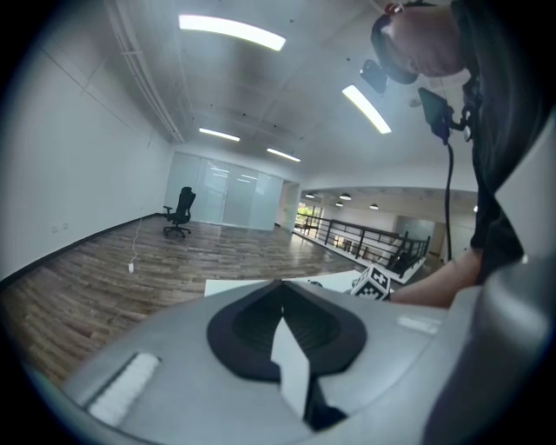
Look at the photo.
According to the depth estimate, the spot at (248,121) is 11.4 feet from the camera.
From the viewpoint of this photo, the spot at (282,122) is 11.3 feet away.
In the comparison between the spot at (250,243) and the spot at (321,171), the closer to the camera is the spot at (250,243).
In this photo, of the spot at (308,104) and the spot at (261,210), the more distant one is the spot at (261,210).
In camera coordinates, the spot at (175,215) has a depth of 7.6 feet.
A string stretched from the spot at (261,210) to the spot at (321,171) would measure 9.0 feet.
